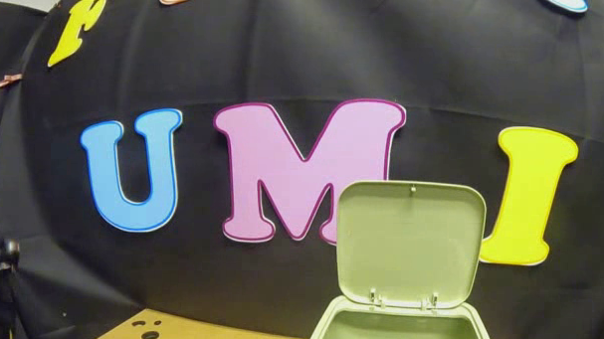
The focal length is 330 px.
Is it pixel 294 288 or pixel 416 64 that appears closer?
pixel 416 64

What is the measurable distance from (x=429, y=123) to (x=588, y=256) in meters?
0.453

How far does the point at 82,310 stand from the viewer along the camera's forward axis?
76.0cm

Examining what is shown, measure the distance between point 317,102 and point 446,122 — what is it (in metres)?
0.219

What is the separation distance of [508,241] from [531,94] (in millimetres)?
312

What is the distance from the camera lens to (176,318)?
2.650ft

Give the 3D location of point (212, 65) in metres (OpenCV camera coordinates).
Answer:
(-0.179, -0.241, 0.589)

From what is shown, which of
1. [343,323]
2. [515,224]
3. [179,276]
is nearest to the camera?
[343,323]

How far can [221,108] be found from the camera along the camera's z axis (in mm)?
593

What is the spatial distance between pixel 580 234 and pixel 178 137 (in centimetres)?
82.9

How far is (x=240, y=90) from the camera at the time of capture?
0.579m

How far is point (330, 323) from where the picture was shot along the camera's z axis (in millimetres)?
347

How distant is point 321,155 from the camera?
555 mm

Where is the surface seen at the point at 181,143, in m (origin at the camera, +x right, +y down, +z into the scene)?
(-0.245, -0.070, 0.625)

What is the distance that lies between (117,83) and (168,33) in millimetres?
174

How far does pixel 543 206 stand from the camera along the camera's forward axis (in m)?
0.455

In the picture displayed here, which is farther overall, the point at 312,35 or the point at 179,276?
the point at 179,276

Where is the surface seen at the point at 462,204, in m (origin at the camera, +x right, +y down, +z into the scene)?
(0.190, 0.041, 0.348)

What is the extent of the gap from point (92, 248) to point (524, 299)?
3.603 feet

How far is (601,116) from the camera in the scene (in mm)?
403

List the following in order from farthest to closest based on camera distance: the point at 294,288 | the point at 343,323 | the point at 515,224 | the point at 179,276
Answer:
the point at 179,276 > the point at 294,288 > the point at 515,224 > the point at 343,323

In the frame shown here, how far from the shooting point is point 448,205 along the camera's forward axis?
1.165 feet

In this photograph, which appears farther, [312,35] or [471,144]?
[312,35]
